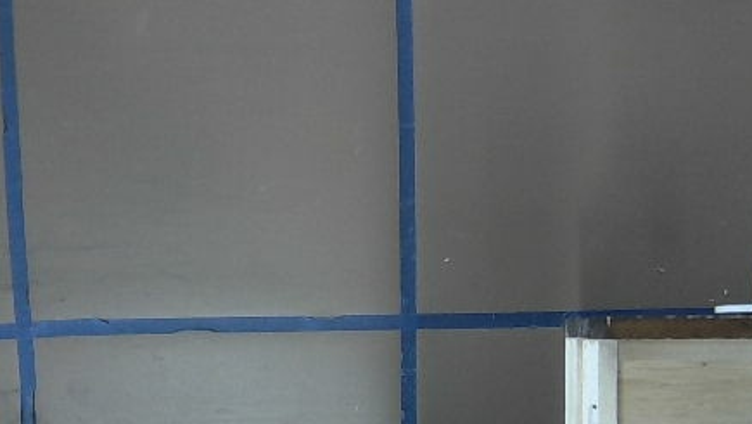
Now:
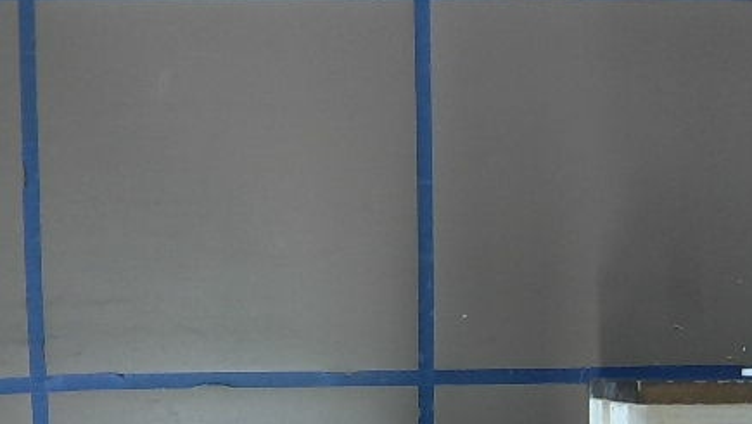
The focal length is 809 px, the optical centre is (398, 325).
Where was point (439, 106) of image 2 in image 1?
[420, 47]
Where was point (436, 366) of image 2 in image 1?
[419, 310]
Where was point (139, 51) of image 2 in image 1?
out of view
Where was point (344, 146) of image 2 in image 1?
[325, 89]
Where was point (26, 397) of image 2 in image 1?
[12, 343]
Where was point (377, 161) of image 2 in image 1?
[358, 104]
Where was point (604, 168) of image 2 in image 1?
[586, 110]
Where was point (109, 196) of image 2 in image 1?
[89, 141]
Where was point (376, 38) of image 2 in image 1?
out of view
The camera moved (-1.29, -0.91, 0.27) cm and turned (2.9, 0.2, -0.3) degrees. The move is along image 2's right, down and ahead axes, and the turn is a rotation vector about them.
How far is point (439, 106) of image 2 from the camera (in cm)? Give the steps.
In image 1: (420, 47)
Lens distortion: small
Without the rotation = (420, 47) rotated by (-2.9, -0.2, 0.3) degrees = (418, 92)
Disparity in x = 418 − 439 = -21 px
Pixels from centre = 418 − 398 = 20 px
Depth = (focal length × move right − pixels from centre × move ahead) / disparity = (809 × (-1.29) − 20 × 0.27) / (-21) = (-1043.61 − 5.4) / (-21) = -1049.01 / (-21) = 50.0 cm
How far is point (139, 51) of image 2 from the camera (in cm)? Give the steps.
In image 1: out of view, so can't triangulate
Estimated depth ≈ 48.7 cm
